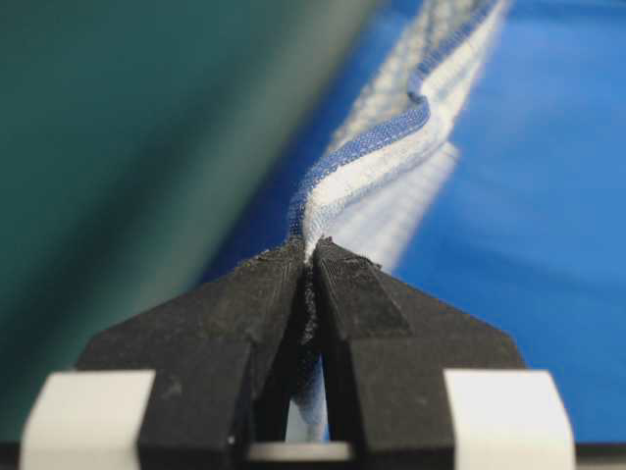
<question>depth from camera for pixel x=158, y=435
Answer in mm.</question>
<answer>Maybe 74 mm.</answer>
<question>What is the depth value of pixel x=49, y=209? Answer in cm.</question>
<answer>I'd say 40.4 cm.</answer>
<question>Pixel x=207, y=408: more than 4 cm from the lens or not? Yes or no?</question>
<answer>Yes.</answer>
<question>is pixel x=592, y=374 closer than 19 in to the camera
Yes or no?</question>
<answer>Yes.</answer>
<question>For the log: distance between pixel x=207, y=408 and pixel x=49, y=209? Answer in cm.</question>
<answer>That's roughly 36.4 cm.</answer>
